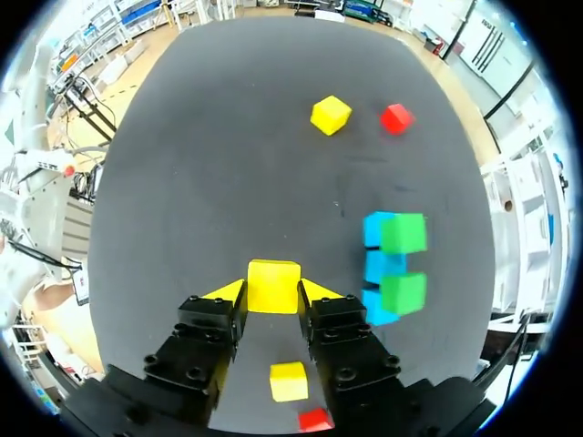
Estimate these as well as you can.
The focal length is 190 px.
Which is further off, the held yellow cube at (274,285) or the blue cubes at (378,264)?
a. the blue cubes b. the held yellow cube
a. the blue cubes
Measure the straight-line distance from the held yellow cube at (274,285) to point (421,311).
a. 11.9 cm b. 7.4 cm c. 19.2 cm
c. 19.2 cm
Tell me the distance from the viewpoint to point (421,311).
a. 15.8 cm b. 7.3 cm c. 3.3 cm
a. 15.8 cm
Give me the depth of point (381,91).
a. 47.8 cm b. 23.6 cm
b. 23.6 cm
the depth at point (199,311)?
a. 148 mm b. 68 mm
b. 68 mm
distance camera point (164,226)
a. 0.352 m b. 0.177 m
b. 0.177 m
